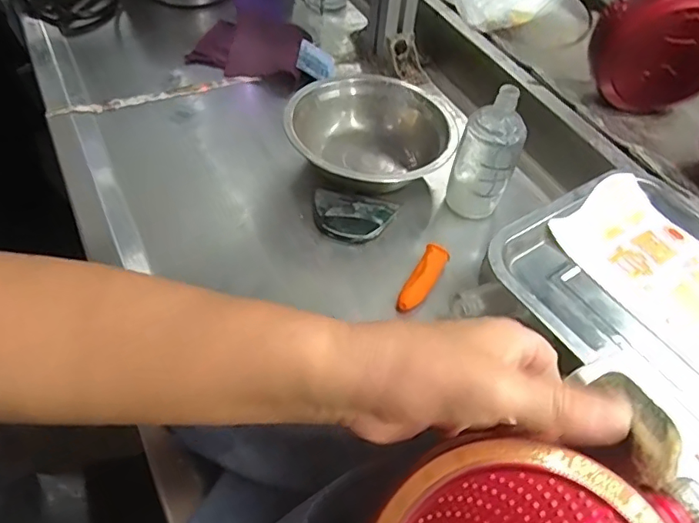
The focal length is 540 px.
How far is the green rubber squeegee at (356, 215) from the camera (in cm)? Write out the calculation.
Edge pixels: (312, 199), (396, 214)
Actual size ≈ 7.8 cm
Size in the image = √((396 - 312)² + (214 - 199)²) = 85 px
Depth = focal length × actual size / size in the image = 540 × 7.8 / 85 = 49.6 cm
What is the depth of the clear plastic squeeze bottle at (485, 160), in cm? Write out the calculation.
Edge pixels: (513, 85), (464, 218)
Actual size ≈ 12.7 cm
Size in the image = √((513 - 464)² + (218 - 85)²) = 142 px
Depth = focal length × actual size / size in the image = 540 × 12.7 / 142 = 48.3 cm
